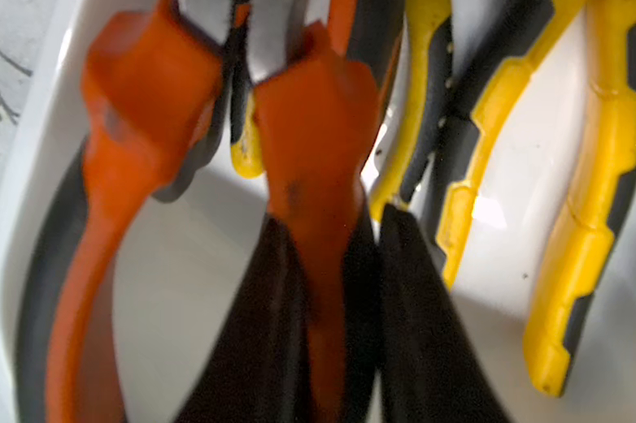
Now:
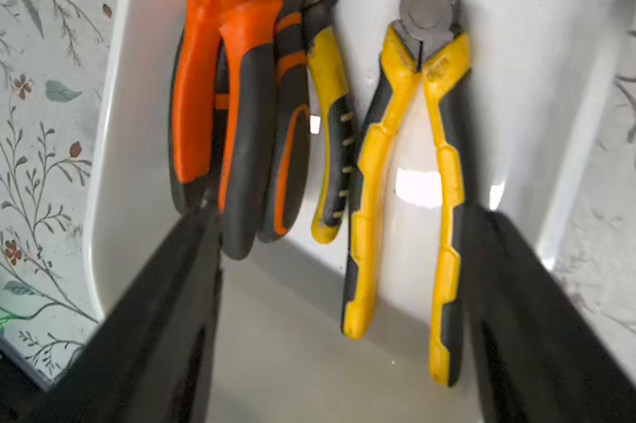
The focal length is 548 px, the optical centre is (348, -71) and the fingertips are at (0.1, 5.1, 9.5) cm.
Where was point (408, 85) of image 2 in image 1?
[581, 3]
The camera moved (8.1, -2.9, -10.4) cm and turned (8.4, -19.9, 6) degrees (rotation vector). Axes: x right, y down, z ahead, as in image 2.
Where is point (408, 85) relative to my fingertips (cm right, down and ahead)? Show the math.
Match in image 1: (581, 3)
Lens distortion: small
Corrected for the turn = (581, 3) rotated by (-8.4, 19.9, -6) degrees = (886, 74)
Parallax in x = 886 − 408 = 478 px
Pixels from centre = 886 − 348 = 538 px
Depth = (focal length × move right − pixels from centre × move ahead) ÷ parallax = (548 × 8.1 − 538 × (-10.4)) ÷ 478 = (4438.8 − (-5595.2)) ÷ 478 = 10034 ÷ 478 = 21.0 cm
Right of the camera ≈ 2.3 cm
Down from the camera ≈ 5.6 cm
Offset = (right, down, depth) − fingertips = (2.3, 5.6, 21.0) − (0.1, 5.1, 9.5) = (2.2, 0.5, 11.5) cm
Is that point where the fingertips would close? no
